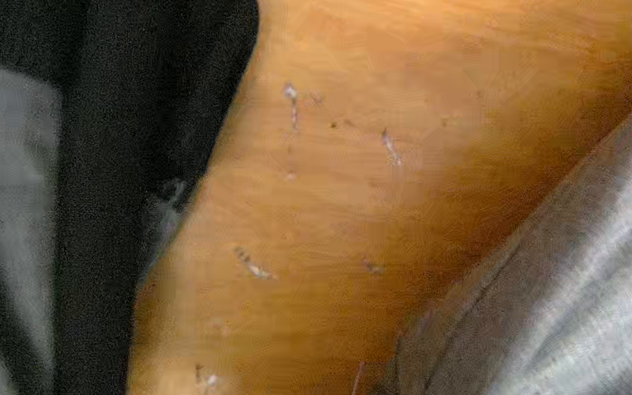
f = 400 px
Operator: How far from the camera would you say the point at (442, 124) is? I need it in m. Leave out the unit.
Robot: 0.120
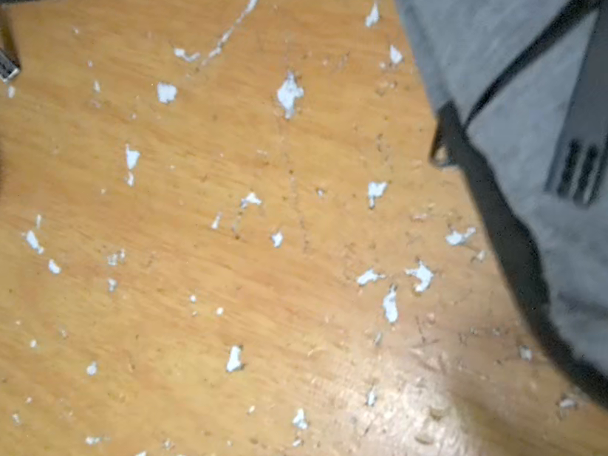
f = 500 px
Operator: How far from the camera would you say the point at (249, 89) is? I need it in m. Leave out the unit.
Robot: 0.163
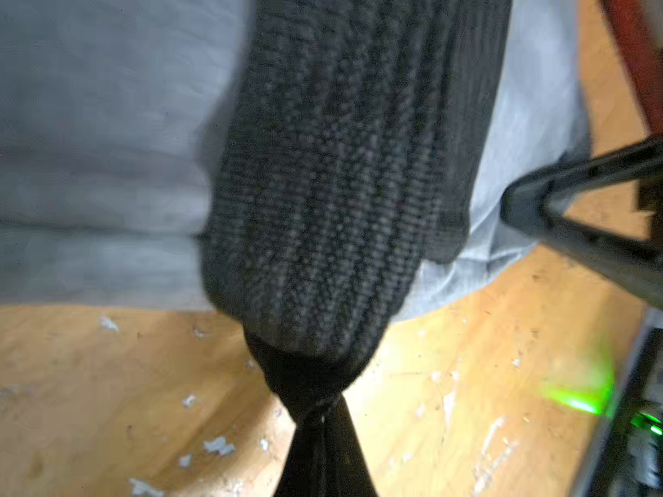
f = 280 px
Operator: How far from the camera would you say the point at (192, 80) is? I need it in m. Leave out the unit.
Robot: 0.060
